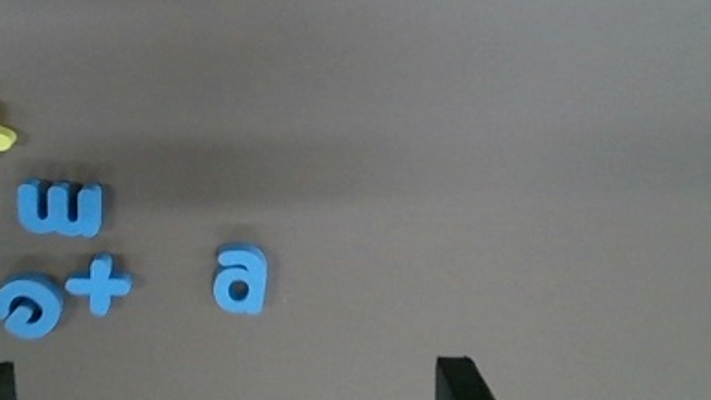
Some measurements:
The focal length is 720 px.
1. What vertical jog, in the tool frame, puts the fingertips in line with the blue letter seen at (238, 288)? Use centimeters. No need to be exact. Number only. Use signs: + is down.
4
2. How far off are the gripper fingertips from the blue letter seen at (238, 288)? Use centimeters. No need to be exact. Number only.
17
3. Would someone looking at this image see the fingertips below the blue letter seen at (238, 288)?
yes
